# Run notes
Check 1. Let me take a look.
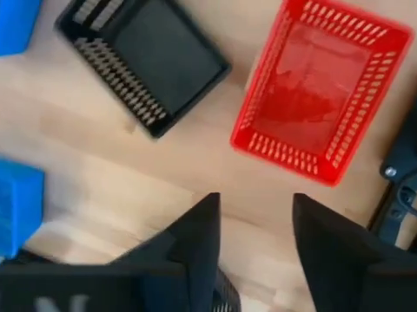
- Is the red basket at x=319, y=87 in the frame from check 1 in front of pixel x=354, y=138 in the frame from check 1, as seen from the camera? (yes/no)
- No.
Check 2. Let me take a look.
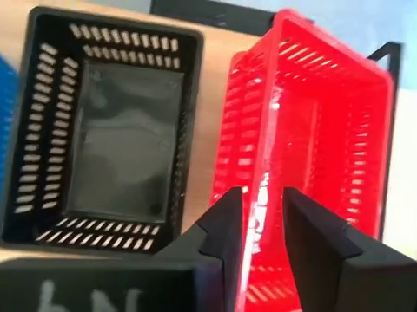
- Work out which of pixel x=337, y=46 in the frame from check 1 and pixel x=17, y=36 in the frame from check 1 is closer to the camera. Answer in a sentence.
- Checking pixel x=337, y=46 in the frame from check 1 against pixel x=17, y=36 in the frame from check 1, the one with less depth is pixel x=337, y=46 in the frame from check 1.
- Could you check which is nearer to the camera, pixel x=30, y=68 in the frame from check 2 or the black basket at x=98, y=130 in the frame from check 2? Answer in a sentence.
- In the depth comparison of pixel x=30, y=68 in the frame from check 2 and the black basket at x=98, y=130 in the frame from check 2, the closer one is pixel x=30, y=68 in the frame from check 2.
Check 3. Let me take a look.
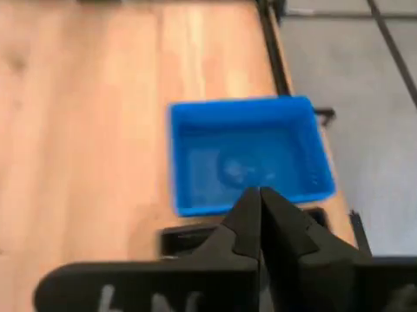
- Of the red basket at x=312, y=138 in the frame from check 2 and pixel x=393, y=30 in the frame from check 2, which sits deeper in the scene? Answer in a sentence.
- Comparing the red basket at x=312, y=138 in the frame from check 2 with pixel x=393, y=30 in the frame from check 2, the object at greater depth is pixel x=393, y=30 in the frame from check 2.
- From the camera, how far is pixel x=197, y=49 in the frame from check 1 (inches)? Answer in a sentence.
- Pixel x=197, y=49 in the frame from check 1 is at a depth of 12.5 in.
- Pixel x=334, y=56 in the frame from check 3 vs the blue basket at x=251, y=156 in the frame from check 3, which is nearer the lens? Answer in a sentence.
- Of the two, pixel x=334, y=56 in the frame from check 3 and the blue basket at x=251, y=156 in the frame from check 3, the one nearest the camera is the blue basket at x=251, y=156 in the frame from check 3.
